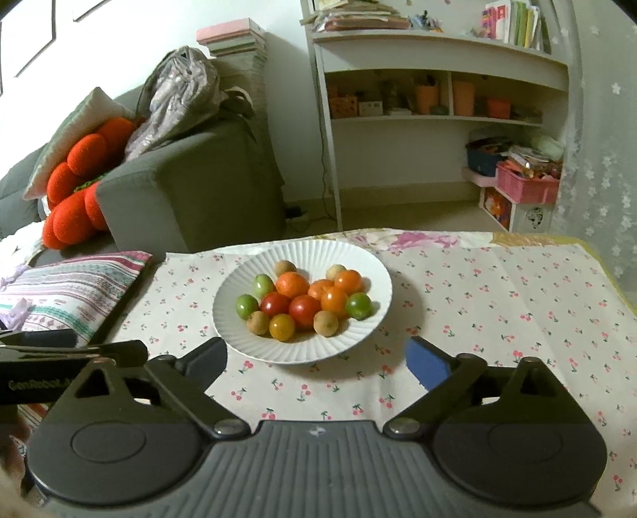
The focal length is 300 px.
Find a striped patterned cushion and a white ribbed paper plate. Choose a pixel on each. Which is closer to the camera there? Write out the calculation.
Striped patterned cushion: pixel (74, 294), depth ≈ 37.0 cm
White ribbed paper plate: pixel (313, 256), depth ≈ 41.6 cm
Compare the depths: 37.0 < 41.6
Answer: striped patterned cushion
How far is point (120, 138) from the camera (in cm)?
64.7
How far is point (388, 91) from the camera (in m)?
1.014
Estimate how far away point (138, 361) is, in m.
0.151
